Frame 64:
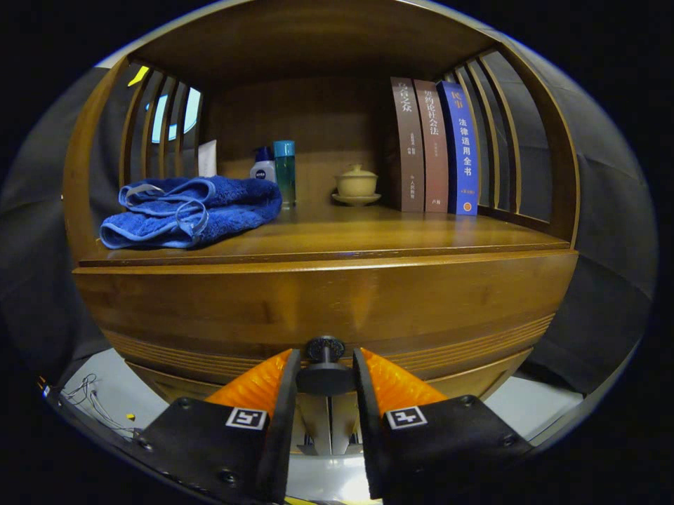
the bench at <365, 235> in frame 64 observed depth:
7 in
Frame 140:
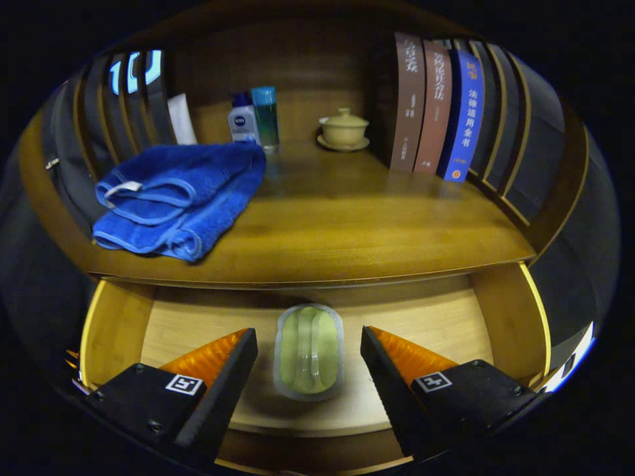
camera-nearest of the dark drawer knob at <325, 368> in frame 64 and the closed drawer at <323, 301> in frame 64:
The dark drawer knob
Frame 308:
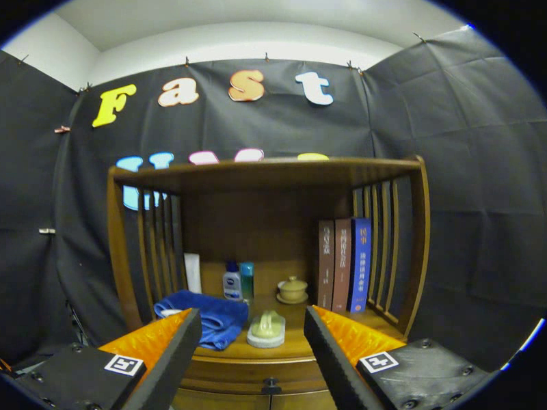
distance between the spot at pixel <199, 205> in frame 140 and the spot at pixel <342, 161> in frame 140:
9 in
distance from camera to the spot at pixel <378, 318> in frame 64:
5 in
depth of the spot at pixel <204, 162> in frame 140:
7 in
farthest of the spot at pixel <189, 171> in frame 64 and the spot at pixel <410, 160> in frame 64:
The spot at pixel <189, 171> in frame 64
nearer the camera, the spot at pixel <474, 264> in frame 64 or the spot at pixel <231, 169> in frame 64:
The spot at pixel <474, 264> in frame 64
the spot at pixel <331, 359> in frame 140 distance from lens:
7 in
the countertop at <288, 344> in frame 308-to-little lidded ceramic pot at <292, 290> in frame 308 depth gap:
8 in
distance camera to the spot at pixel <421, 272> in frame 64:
5 in
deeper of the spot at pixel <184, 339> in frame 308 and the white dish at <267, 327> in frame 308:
The white dish at <267, 327> in frame 308
